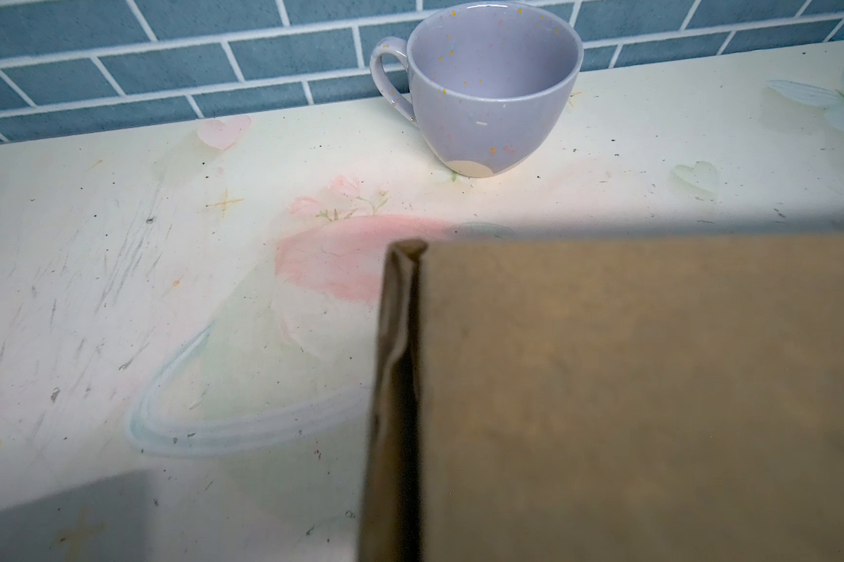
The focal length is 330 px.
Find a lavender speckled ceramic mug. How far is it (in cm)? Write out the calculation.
Position in the image: (491, 58)
Opposite edges: (435, 13), (545, 137)
Span in pixels = sqrt((545 - 435)^2 + (137 - 13)^2) = 166 px
Real span ≈ 12.3 cm
Depth = focal length * real span / span in pixels = 330 * 12.3 / 166 = 24.5 cm
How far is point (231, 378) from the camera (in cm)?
20.8
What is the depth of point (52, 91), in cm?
33.5
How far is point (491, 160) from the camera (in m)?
0.240
